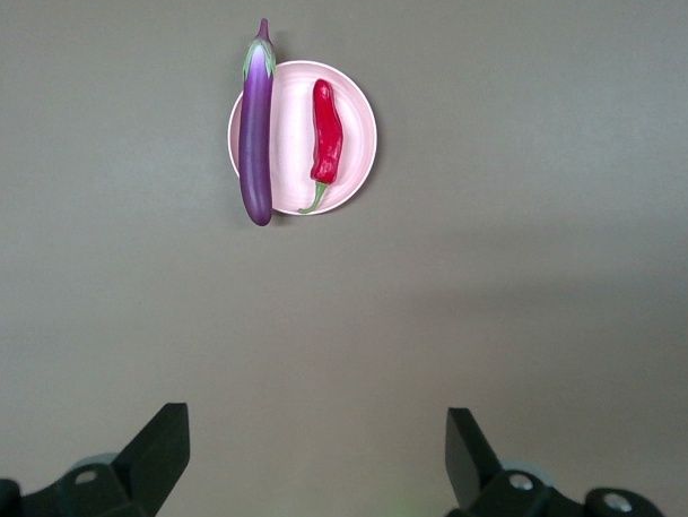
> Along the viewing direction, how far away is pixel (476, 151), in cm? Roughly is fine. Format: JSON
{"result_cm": 60}
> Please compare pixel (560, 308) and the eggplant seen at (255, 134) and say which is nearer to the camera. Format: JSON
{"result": "eggplant seen at (255, 134)"}
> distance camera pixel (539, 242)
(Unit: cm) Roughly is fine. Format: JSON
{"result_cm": 61}
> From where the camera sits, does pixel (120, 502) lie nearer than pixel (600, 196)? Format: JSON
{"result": true}
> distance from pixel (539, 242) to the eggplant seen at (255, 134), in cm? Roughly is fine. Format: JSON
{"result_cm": 41}
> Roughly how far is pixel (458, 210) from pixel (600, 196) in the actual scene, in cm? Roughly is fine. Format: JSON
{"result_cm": 20}
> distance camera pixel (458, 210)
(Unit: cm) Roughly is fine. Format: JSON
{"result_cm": 61}
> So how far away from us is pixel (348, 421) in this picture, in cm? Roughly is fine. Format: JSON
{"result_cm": 66}
